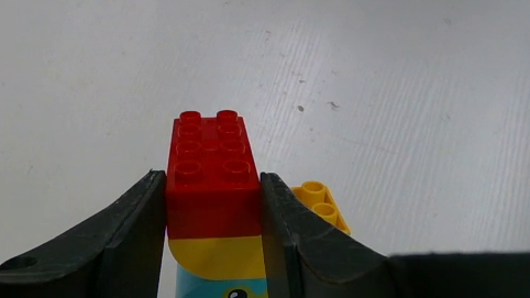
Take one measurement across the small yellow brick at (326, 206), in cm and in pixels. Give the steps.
Actual span ≈ 2.6 cm
Endpoints: (303, 183), (350, 230)
Span in pixels = √((350 - 303)² + (230 - 183)²) = 66 px
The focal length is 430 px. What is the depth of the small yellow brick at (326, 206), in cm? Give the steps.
Depth = focal length × actual span / span in pixels = 430 × 2.6 / 66 = 16.9 cm
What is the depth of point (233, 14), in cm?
40.0
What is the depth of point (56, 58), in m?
0.423
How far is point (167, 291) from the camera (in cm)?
34.1
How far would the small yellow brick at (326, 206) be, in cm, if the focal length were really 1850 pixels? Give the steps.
Depth = focal length × actual span / span in pixels = 1850 × 2.6 / 66 = 72.9 cm
